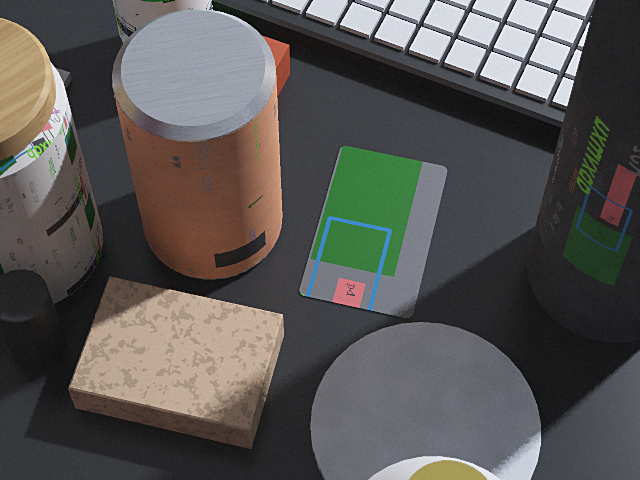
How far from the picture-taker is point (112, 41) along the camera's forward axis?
2.325 feet

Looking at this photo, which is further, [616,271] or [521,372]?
[521,372]

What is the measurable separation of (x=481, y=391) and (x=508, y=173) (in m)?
0.119

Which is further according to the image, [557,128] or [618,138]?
[557,128]

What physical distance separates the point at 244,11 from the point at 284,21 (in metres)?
0.022

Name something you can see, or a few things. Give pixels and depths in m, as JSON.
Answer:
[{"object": "box", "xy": [178, 362], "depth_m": 0.593}]

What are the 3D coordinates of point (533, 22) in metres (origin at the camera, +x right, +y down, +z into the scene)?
(0.108, -0.110, 0.694)

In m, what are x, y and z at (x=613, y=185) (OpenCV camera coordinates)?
(0.112, -0.021, 0.522)

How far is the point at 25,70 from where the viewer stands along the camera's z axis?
53.3 centimetres

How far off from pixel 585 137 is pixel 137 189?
0.198m

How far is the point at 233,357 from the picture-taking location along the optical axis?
59.4cm

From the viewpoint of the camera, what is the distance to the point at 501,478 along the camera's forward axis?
23.04 inches

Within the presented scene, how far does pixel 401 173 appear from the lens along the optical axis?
667 millimetres

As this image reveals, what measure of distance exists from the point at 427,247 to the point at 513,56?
11.3 centimetres

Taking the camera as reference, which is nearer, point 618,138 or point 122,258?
point 618,138

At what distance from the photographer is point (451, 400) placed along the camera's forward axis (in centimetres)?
60.3

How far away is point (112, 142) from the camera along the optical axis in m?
0.677

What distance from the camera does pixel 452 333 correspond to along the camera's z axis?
620mm
